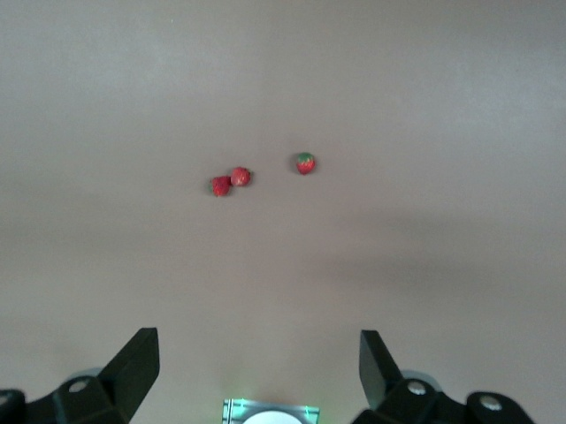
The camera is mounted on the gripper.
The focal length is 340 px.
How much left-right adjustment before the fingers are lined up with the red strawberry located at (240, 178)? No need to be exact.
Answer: 6 cm to the left
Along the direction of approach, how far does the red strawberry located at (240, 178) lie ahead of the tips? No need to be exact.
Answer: 39 cm
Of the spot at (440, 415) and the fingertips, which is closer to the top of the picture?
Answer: the fingertips
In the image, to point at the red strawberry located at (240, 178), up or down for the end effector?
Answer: up
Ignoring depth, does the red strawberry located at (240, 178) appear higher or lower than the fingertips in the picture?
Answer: higher
